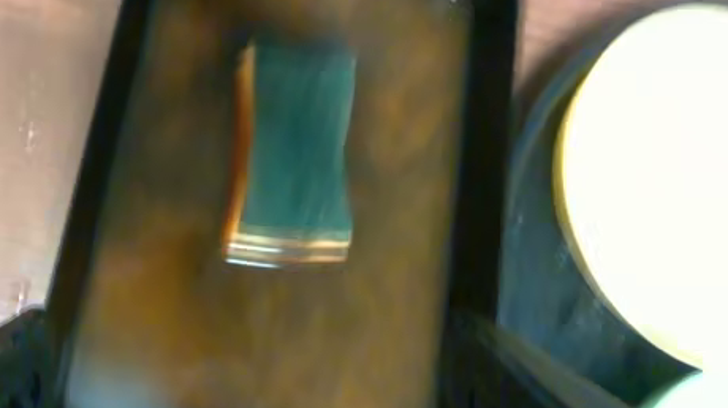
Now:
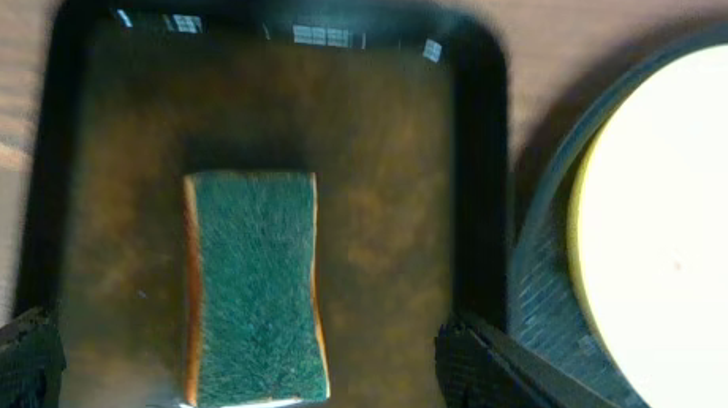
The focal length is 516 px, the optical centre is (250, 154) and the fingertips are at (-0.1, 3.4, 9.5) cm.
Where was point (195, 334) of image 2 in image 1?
[241, 177]
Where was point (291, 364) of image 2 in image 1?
[321, 211]
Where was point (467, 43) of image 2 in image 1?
out of view
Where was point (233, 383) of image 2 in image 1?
[271, 217]
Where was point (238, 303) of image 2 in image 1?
[282, 155]
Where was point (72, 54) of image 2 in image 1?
out of view
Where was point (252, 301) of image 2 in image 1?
[294, 154]
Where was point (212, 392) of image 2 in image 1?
[252, 222]
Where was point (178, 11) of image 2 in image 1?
out of view
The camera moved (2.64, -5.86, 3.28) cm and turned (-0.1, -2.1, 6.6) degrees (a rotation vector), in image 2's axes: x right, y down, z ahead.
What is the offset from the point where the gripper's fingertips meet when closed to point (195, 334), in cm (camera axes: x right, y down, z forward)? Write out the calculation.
In image 1: (241, 177)
Lens distortion: small
Corrected for the turn = (241, 177) rotated by (0.1, 2.1, -6.6) degrees = (263, 176)
Shift in y = 176 - 334 = -158 px
Pixels from centre = 176 - 154 = 22 px
Depth = (focal length × move down - pixels from centre × move ahead) / shift = (516 × (-5.86) - 22 × 3.28) / (-158) = (-3023.76 - 72.16) / (-158) = -3095.92 / (-158) = 19.6 cm
Right of the camera = (x - centre x) × depth / focal length = (195 - 250) × 19.6 / 516 = -2.1 cm
Down from the camera = (y - centre y) × depth / focal length = (334 - 154) × 19.6 / 516 = 6.8 cm
Offset = (right, down, depth) - fingertips = (-2.1, 6.8, 19.6) - (-0.1, 3.4, 9.5) = (-2.0, 3.4, 10.1) cm
Between the fingers? no
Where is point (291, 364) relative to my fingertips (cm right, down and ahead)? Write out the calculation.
In image 1: (321, 211)
Lens distortion: small
Corrected for the turn = (321, 211) rotated by (0.1, 2.1, -6.6) degrees = (346, 201)
Shift in y = 201 - 364 = -163 px
Pixels from centre = 201 - 154 = 47 px
Depth = (focal length × move down - pixels from centre × move ahead) / shift = (516 × (-5.86) - 47 × 3.28) / (-163) = (-3023.76 - 154.16) / (-163) = -3177.92 / (-163) = 19.5 cm
Right of the camera = (x - centre x) × depth / focal length = (291 - 250) × 19.5 / 516 = 1.5 cm
Down from the camera = (y - centre y) × depth / focal length = (364 - 154) × 19.5 / 516 = 7.9 cm
Offset = (right, down, depth) - fingertips = (1.5, 7.9, 19.5) - (-0.1, 3.4, 9.5) = (1.6, 4.5, 10.0) cm
Between the fingers? no
